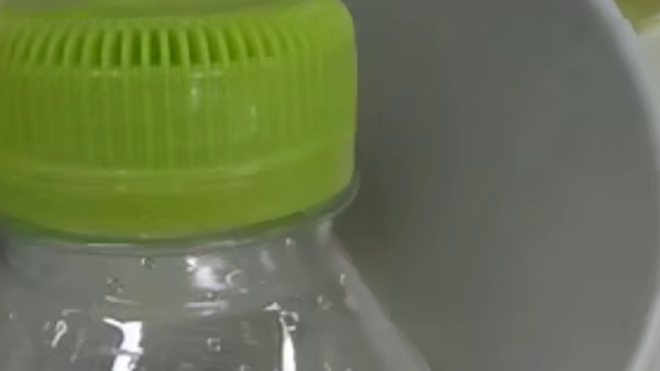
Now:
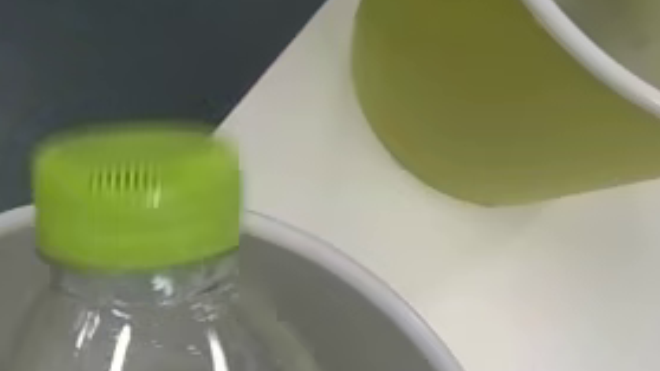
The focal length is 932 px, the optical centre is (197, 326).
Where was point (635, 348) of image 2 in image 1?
out of view
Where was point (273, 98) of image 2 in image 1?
out of view
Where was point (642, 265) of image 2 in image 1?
out of view
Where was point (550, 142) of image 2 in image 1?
out of view
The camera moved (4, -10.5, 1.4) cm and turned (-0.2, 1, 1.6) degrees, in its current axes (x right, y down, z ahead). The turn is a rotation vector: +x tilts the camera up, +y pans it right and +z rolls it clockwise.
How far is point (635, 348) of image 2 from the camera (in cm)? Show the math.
In image 1: out of view, so can't triangulate
Estimated depth ≈ 49.2 cm
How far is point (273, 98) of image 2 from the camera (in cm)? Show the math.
In image 1: out of view, so can't triangulate
Estimated depth ≈ 48.8 cm
